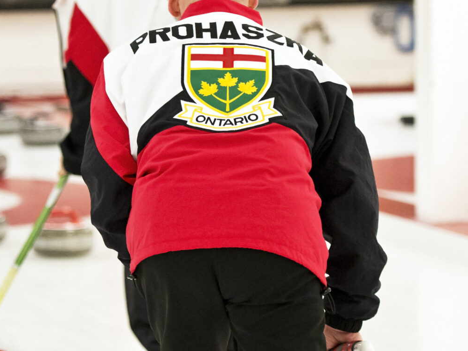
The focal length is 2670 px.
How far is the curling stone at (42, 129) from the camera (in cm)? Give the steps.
Edges: (18, 131), (65, 131)
Actual span ≈ 31.5 cm
Span in pixels = 65 - 18 = 47 px
Distance from the camera = focal length · actual span / span in pixels = 2670 · 31.5 / 47 = 1789.5 cm
